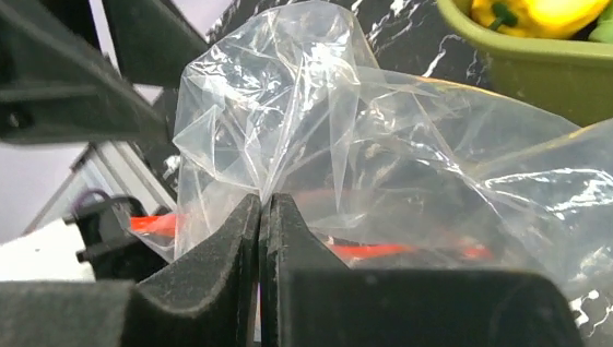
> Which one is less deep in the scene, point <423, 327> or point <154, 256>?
point <423, 327>
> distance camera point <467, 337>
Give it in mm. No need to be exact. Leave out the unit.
33
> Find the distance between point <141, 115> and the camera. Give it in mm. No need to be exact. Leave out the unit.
192
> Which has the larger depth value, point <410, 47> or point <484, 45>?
point <410, 47>
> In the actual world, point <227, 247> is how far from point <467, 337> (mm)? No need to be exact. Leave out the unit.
70
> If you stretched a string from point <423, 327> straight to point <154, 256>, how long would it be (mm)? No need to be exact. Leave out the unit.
441
